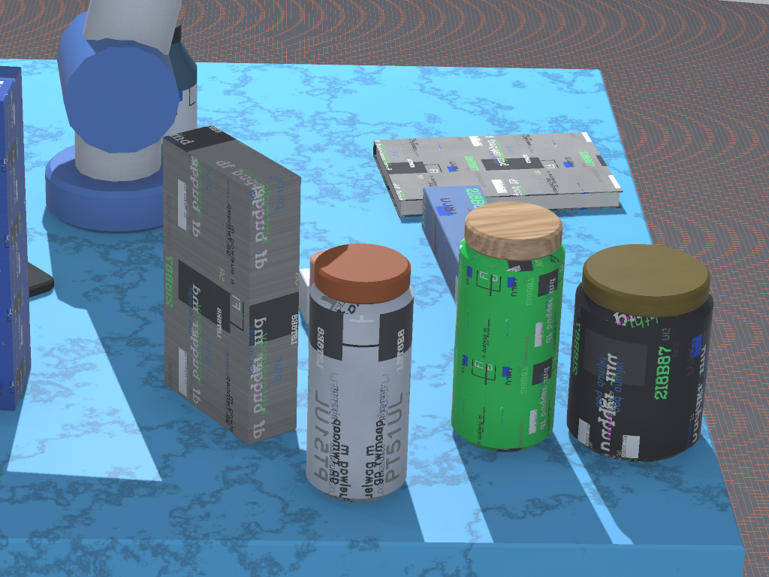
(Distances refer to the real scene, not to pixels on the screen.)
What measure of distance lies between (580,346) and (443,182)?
0.403 metres

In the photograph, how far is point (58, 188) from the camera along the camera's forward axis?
1932 millimetres

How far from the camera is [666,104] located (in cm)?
430.2

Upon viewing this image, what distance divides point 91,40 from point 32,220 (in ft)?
0.499

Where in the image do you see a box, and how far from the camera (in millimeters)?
(231, 282), 1610 millimeters

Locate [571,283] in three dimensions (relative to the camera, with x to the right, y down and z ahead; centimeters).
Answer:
(13.8, -0.4, 187.8)

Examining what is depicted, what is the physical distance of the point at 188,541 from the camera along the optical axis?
1.538m

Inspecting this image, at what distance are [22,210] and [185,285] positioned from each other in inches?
4.66

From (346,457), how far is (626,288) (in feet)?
0.681

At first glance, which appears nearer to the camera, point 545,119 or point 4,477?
point 4,477

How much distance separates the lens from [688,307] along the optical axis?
1.598 m

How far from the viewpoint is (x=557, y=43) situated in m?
4.552

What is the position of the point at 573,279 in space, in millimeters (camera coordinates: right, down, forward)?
(140, -6, 1884)

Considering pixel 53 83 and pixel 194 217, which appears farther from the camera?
pixel 53 83

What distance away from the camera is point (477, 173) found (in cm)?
202.0

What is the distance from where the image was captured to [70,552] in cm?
153.7

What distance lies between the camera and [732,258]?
12.311 ft

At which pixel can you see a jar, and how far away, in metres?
[640, 352], 1.600 metres
